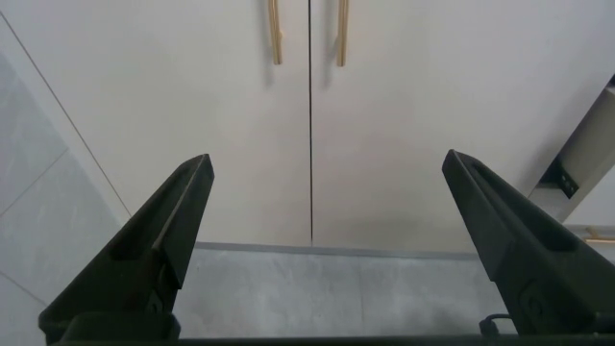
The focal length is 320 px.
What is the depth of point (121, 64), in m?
0.41
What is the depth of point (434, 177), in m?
0.51
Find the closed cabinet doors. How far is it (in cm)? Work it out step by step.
Pixel: (404, 144)
Opposite edges: (312, 126), (576, 126)
Size in the image = 576 - 312 = 264 px
Actual size: about 36.9 cm
Distance from the camera = focal length * actual size / size in the image = 320 * 36.9 / 264 = 44.7 cm
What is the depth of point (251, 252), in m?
0.77
